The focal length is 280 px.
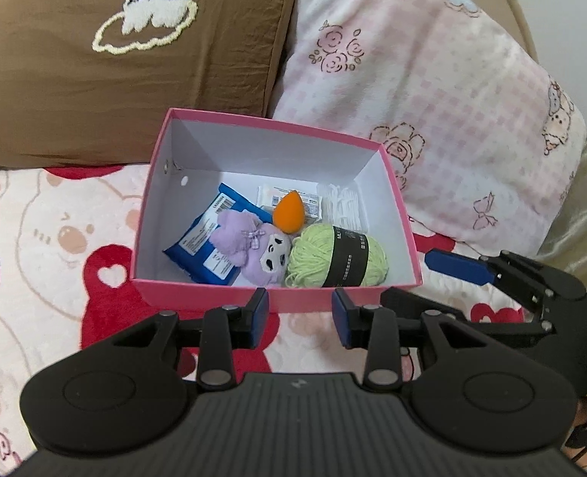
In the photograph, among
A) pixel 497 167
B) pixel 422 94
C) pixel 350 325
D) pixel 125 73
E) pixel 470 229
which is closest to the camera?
pixel 350 325

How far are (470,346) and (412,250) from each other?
24.3 cm

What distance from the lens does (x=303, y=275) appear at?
31.4 cm

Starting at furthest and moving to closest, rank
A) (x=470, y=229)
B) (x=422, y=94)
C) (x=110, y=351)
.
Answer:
(x=470, y=229) → (x=422, y=94) → (x=110, y=351)

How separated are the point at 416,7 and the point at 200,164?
0.364 meters

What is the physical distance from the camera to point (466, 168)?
39.7 cm

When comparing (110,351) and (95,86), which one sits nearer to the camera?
(110,351)

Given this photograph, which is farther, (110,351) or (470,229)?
(470,229)

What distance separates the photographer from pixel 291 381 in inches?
2.33

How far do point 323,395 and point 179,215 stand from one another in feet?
1.089

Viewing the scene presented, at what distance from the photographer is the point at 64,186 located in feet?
0.983

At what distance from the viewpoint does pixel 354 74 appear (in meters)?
0.313

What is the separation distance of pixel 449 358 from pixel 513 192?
510 mm

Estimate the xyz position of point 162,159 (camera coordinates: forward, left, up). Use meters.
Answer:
(0.292, 0.150, 0.089)

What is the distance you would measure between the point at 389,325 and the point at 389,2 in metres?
0.362

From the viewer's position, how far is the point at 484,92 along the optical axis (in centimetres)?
31.1

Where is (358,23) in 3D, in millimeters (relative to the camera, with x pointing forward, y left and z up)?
(273, -80, 264)

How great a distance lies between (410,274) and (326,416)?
0.278 meters

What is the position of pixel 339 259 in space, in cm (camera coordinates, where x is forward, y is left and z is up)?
(30.9, -5.0, -2.3)

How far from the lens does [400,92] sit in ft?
1.100

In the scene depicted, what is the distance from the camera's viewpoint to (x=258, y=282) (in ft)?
1.011

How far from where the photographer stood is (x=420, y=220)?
1.517 feet

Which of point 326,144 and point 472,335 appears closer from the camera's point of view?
point 472,335
